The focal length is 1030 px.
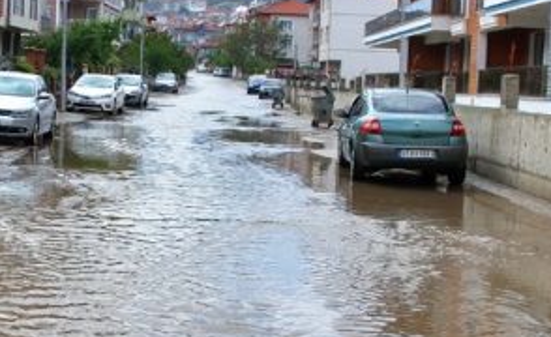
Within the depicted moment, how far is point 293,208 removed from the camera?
13.0 metres

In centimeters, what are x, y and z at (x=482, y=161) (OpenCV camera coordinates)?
(370, -13, 1891)

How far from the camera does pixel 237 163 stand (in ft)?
63.4

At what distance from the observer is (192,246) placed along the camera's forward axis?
9620 mm

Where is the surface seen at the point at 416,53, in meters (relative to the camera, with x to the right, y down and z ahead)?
(6.35, -5.22, 47.12)

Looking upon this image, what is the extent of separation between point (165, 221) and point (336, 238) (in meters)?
1.86

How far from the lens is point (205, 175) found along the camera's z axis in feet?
54.9

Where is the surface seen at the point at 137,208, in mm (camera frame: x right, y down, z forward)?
(-1635, 478, 12107)

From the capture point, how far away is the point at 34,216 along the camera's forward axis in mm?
11094

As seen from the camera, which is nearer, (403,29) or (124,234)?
(124,234)

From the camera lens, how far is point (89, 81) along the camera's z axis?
38.9m

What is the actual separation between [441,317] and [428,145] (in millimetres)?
9543

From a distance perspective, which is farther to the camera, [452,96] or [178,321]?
[452,96]

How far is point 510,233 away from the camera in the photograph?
1201cm

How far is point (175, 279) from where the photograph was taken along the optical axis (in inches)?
314

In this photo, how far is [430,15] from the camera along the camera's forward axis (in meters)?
40.1

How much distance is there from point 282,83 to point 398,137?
161 ft

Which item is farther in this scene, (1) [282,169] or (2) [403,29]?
(2) [403,29]

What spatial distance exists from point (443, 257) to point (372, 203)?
4.36 meters

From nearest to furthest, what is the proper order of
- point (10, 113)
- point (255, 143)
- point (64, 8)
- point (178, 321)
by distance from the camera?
1. point (178, 321)
2. point (10, 113)
3. point (255, 143)
4. point (64, 8)

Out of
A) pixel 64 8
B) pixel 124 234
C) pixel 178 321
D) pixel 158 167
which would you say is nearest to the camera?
pixel 178 321

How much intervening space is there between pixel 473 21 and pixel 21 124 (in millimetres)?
20166

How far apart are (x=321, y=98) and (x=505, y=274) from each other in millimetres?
29144
